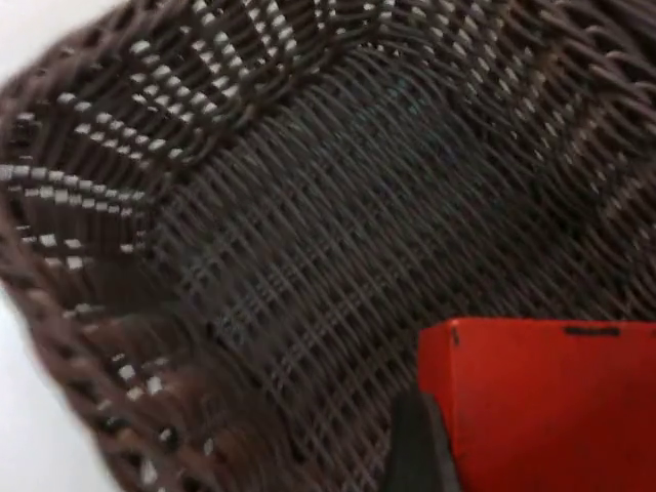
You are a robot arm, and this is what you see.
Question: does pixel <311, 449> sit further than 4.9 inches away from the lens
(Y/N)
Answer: Y.

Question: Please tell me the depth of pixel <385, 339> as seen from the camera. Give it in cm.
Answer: I'd estimate 21.8 centimetres.

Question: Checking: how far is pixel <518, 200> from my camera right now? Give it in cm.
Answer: Looks like 22.9 centimetres.

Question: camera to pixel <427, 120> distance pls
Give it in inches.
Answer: 9.3 inches, roughly.

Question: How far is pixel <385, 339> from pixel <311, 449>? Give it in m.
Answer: Around 0.045 metres.

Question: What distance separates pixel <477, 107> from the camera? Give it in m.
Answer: 0.232 metres, roughly.

